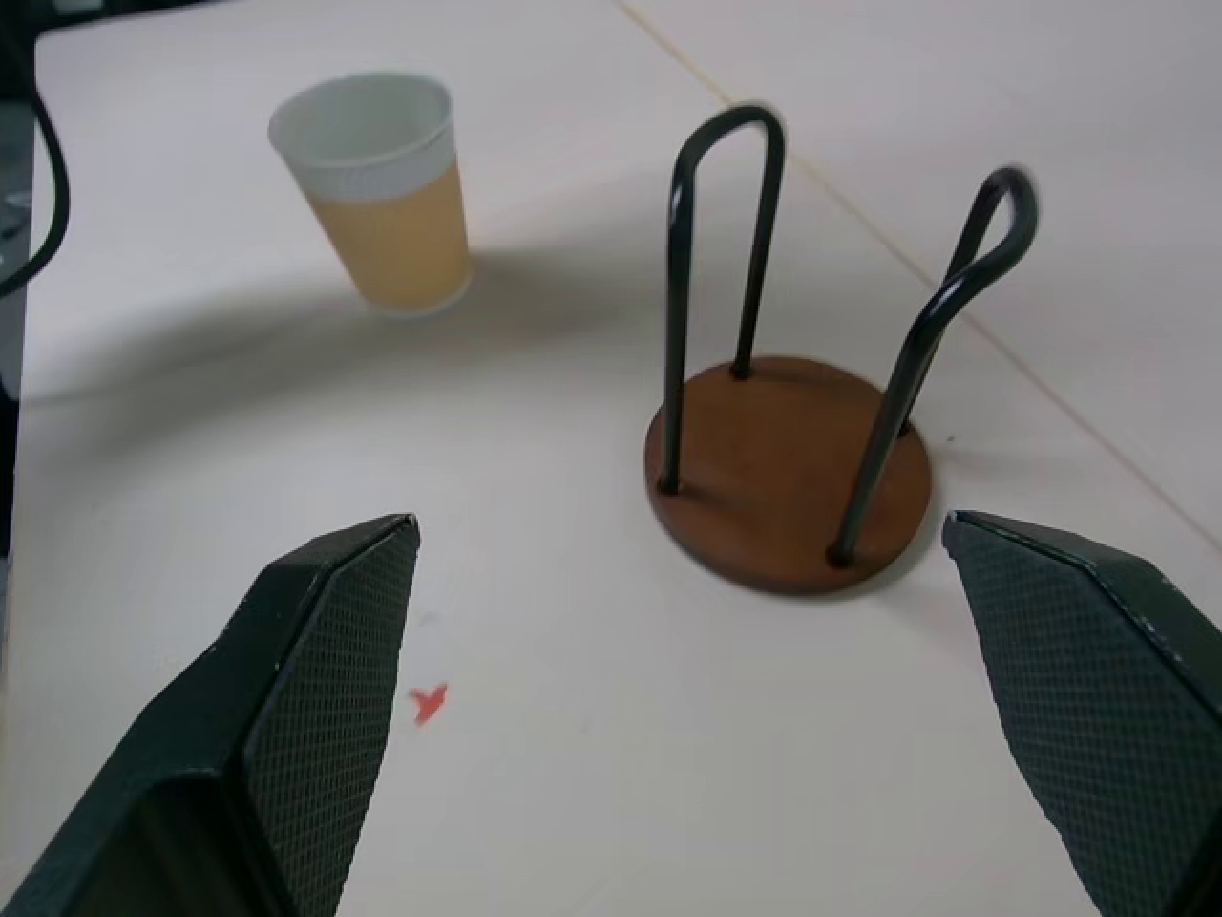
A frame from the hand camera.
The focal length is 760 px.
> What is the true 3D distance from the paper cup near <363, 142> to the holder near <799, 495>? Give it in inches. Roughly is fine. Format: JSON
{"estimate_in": 10}
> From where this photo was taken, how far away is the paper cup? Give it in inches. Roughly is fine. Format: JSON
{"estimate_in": 13}
